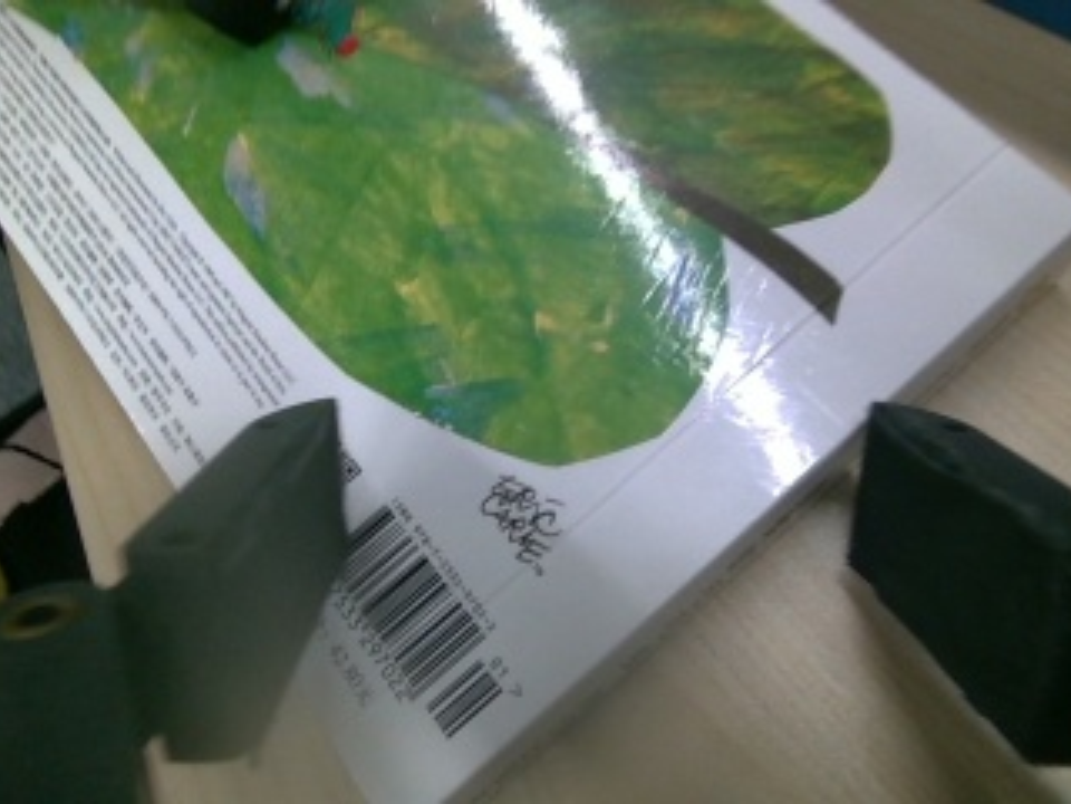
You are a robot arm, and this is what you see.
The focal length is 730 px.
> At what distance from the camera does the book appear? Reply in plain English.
I'd estimate 0.100 metres.
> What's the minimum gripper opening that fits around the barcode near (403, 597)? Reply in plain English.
0.010 metres wide.
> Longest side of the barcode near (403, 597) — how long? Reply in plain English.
Looks like 0.021 metres.
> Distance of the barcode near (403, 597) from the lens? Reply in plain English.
Its depth is about 0.090 metres.
